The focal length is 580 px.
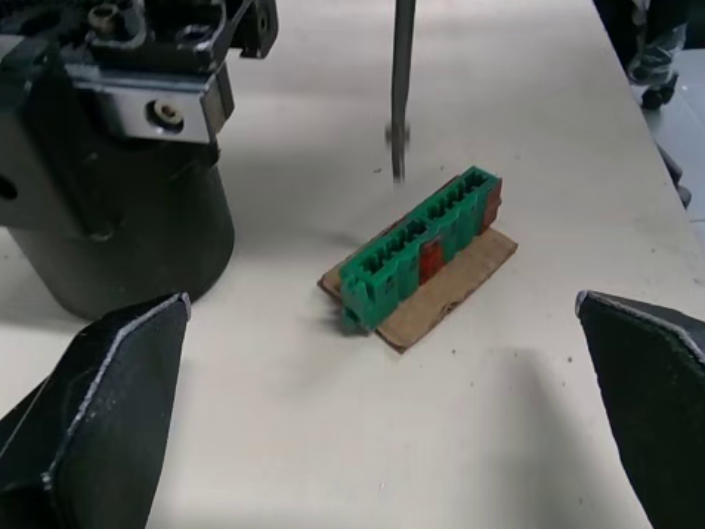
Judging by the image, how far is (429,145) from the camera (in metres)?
0.168

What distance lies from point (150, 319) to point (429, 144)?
0.108 m

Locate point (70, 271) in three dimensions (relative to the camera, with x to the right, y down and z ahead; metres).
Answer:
(-0.057, 0.001, 0.116)

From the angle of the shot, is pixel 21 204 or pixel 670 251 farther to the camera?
pixel 670 251

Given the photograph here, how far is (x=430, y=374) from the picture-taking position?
0.119 m

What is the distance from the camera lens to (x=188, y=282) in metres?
0.128

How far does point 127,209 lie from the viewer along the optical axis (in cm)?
10.4

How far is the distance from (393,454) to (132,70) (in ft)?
0.262

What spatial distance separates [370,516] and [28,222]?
0.252 feet

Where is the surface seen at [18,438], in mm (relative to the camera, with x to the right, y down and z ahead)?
(-35, 18, 60)

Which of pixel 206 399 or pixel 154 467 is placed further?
pixel 206 399

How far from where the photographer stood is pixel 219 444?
11.1cm

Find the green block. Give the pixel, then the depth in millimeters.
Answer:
[420, 231], 129 millimeters

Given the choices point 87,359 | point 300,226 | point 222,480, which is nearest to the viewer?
point 87,359

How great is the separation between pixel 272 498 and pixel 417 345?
1.69 inches

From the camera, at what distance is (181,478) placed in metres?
0.107

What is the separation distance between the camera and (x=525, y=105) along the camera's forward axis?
17.8 cm

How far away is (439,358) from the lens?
122 millimetres
